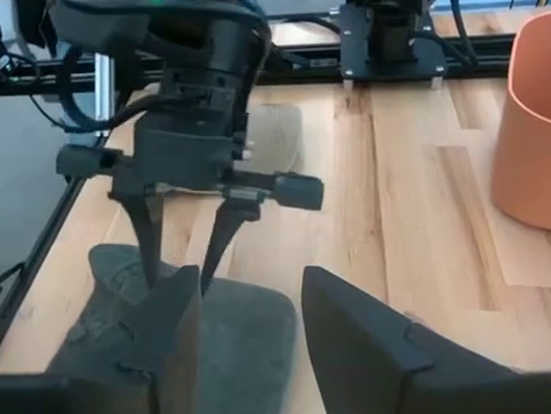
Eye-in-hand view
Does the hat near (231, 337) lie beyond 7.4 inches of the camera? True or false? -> true
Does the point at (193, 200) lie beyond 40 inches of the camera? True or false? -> false
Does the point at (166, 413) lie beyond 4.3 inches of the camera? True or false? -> false
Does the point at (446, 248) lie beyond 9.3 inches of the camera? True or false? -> true
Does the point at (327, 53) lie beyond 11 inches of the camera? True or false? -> true
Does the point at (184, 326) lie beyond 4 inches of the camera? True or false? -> false
